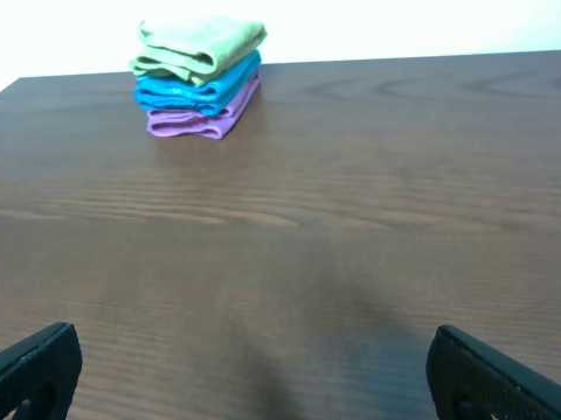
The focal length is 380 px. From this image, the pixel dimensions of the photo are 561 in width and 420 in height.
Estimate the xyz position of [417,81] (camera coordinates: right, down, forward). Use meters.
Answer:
(0.179, -0.170, 0.514)

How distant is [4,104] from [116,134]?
10.09 inches

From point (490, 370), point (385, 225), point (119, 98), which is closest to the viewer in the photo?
point (490, 370)

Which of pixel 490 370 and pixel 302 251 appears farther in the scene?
pixel 302 251

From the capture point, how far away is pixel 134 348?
0.821 ft

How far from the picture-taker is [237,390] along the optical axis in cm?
22.8

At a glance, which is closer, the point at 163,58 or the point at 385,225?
the point at 385,225

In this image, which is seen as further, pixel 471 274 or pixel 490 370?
pixel 471 274

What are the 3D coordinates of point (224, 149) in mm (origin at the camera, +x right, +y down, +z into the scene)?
(-63, -67, 422)

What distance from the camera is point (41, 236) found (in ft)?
1.100

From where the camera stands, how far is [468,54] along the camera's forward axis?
1.881ft

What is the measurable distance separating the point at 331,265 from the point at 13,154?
0.417 meters

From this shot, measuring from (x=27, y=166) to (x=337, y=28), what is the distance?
46.2 cm

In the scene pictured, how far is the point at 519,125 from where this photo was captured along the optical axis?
1.388ft

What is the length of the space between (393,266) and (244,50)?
0.309m

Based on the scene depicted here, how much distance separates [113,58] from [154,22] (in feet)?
0.850

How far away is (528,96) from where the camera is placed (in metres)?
0.468

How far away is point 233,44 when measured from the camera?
0.415 m

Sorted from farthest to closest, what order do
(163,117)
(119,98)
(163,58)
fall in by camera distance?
1. (119,98)
2. (163,117)
3. (163,58)

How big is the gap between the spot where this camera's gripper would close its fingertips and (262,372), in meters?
0.156

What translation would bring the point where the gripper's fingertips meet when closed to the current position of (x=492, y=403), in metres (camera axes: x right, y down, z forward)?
(0.049, 0.003, -0.020)

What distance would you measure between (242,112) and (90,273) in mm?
276

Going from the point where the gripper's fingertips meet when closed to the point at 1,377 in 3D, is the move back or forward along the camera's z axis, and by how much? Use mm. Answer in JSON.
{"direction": "back", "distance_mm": 31}

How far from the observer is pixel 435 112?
453 mm

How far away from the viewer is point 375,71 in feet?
1.788

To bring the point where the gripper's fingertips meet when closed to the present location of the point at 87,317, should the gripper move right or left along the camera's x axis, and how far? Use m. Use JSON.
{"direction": "left", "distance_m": 0.134}

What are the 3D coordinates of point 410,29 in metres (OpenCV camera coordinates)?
(0.186, -0.260, 0.561)
